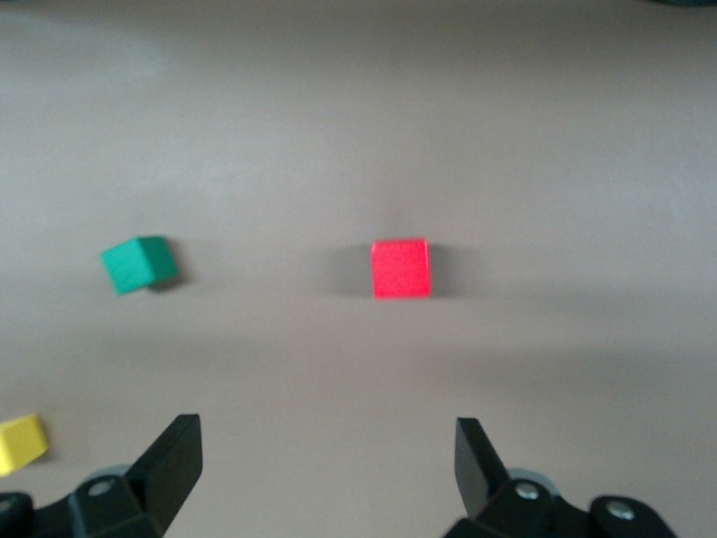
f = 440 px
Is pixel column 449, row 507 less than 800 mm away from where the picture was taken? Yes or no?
yes
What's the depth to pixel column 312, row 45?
approx. 451 mm
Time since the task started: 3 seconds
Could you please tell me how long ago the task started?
The task started 3 seconds ago.
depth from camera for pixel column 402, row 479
approx. 499 mm
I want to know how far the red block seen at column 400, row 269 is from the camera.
approx. 417 mm
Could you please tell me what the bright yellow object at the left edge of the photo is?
It looks like a small yellow block, partly cut off by the edge of the photo.
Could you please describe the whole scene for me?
Several small colourful objects rest well apart on a plain grey surface, seen from above. Two black gripper fingers reach in from the bottom of the view, and soft shadows fall across the surface.
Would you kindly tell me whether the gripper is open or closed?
The gripper is open, with its two fingers spread wide apart.
